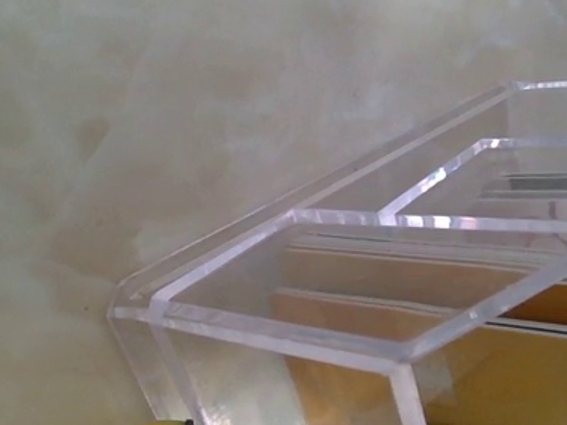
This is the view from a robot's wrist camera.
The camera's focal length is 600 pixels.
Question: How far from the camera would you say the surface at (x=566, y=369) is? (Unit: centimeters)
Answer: Looks like 6.9 centimeters.

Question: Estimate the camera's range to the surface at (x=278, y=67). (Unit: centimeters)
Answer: About 9.9 centimeters.

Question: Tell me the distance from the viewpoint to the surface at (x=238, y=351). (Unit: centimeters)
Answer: Its depth is about 10.3 centimeters.

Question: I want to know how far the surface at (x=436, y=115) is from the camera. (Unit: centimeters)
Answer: Maybe 12.0 centimeters.

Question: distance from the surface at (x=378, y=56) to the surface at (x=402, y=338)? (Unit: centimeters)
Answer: Around 5.8 centimeters.

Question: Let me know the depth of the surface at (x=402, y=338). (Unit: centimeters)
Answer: It's roughly 7.1 centimeters from the lens.

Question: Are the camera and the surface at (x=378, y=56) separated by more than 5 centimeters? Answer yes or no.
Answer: yes

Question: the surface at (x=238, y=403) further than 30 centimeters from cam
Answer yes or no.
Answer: no

